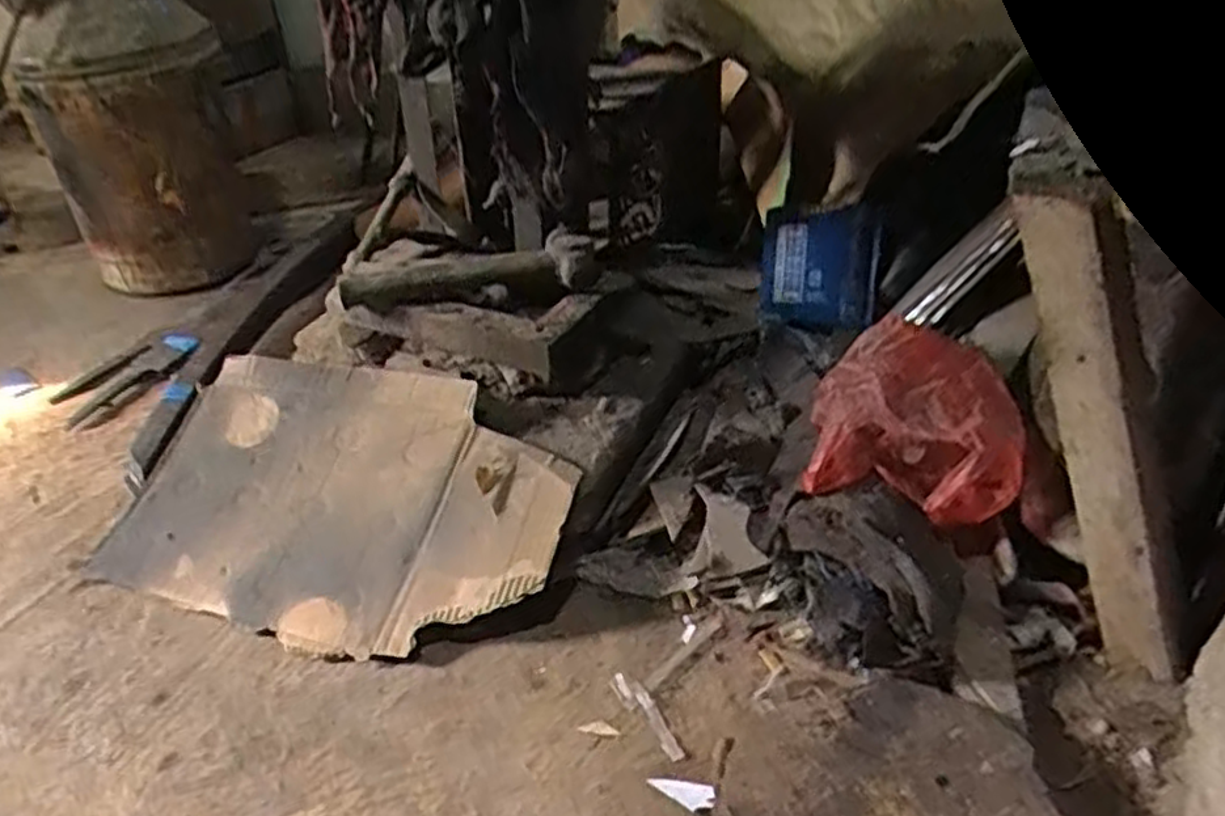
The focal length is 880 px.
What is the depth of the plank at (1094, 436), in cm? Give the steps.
Opposite edges: (1060, 197), (1163, 682)
Actual size ≈ 33.2 cm
Size in pixels = √((1163 − 1060)² + (682 − 197)²) = 496 px
Distance from the camera = focal length × actual size ÷ size in pixels = 880 × 33.2 ÷ 496 = 58.9 cm
